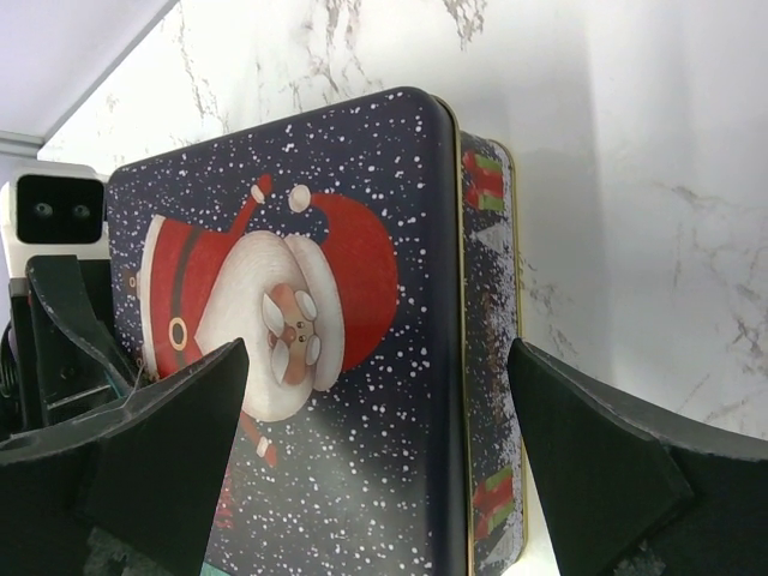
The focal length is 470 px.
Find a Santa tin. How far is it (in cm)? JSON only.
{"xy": [324, 237], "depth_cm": 15.0}
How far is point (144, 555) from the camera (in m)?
0.09
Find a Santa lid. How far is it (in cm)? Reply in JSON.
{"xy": [355, 251], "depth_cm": 14.4}
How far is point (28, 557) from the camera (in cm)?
6.2
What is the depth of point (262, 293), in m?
0.16
